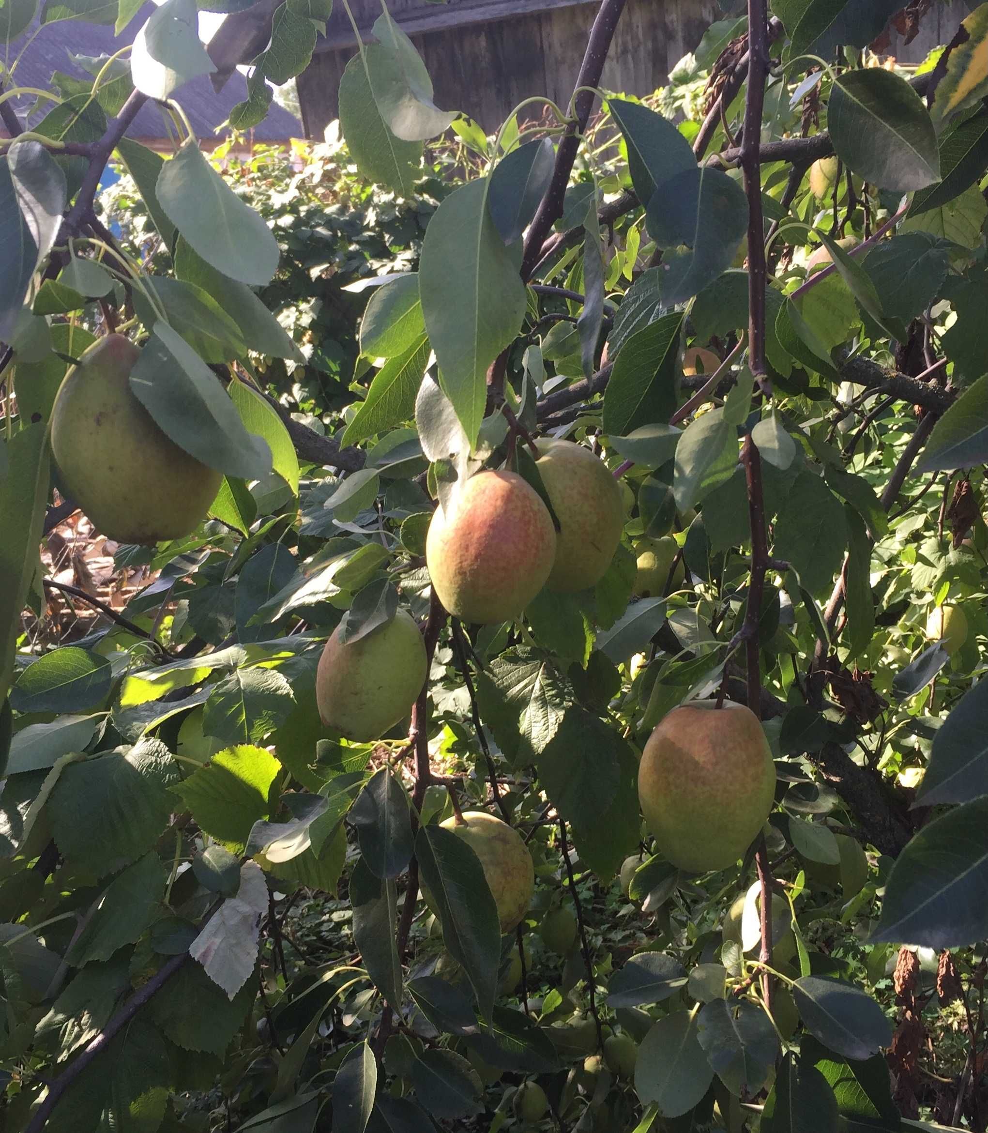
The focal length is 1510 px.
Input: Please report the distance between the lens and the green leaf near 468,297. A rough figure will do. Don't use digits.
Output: twenty-three inches
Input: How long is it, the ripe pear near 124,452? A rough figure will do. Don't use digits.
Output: three inches
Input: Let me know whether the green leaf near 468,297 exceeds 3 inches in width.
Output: no
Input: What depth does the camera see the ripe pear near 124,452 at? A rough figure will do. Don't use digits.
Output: twenty-three inches
